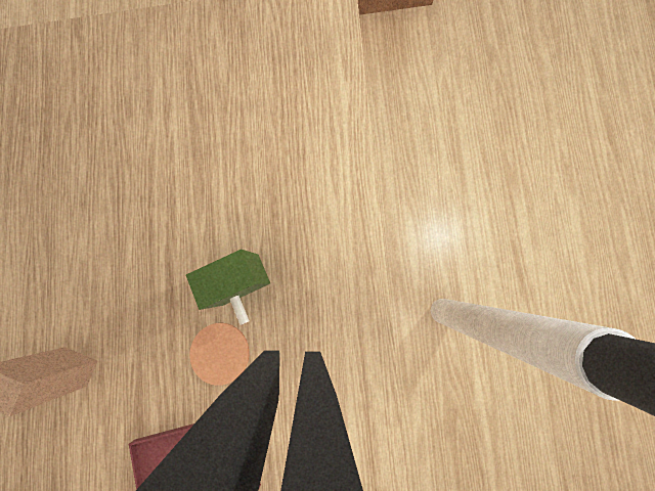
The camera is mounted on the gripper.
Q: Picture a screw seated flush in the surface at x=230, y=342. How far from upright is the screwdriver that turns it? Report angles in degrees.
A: 0
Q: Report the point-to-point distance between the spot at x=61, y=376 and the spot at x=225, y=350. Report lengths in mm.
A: 208
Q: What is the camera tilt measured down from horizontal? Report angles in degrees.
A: 82
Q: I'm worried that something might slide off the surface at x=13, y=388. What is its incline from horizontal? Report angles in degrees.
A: 1
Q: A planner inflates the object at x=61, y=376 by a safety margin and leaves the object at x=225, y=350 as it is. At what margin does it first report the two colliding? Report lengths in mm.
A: 145
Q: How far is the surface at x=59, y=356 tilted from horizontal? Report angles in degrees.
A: 90
